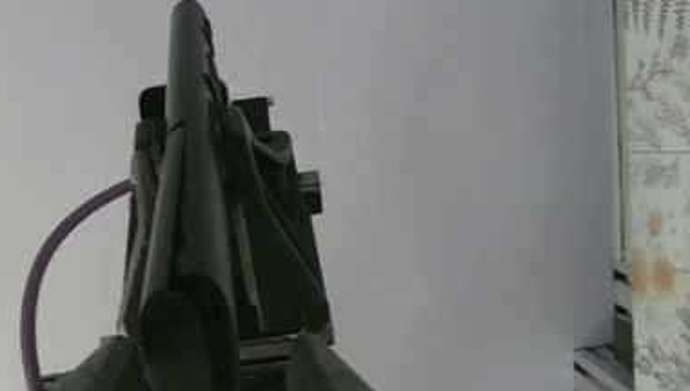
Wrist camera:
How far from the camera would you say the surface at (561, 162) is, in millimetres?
726 millimetres
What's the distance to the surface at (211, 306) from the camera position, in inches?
6 inches
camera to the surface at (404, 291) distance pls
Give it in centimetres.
72 centimetres
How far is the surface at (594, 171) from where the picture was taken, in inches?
29 inches
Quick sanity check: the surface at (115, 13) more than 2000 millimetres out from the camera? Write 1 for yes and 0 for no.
0
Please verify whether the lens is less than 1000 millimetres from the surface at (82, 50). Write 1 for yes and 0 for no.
1
